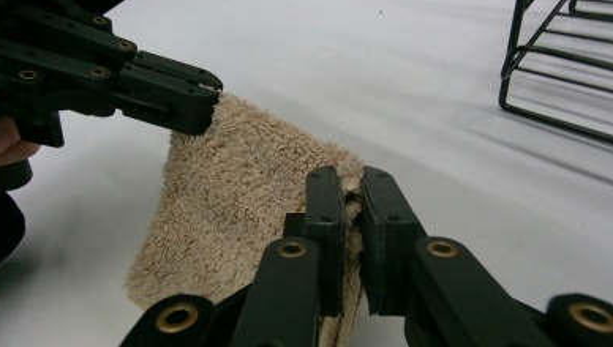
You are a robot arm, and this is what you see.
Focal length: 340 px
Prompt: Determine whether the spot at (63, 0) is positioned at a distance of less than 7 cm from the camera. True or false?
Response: false

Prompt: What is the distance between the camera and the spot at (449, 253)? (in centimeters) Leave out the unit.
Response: 6.7

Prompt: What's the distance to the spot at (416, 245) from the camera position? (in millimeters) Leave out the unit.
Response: 70

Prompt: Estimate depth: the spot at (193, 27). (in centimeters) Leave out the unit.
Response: 39.4

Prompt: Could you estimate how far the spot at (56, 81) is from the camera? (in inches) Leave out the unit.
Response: 5.5

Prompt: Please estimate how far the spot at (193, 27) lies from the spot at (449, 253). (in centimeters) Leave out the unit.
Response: 40.7

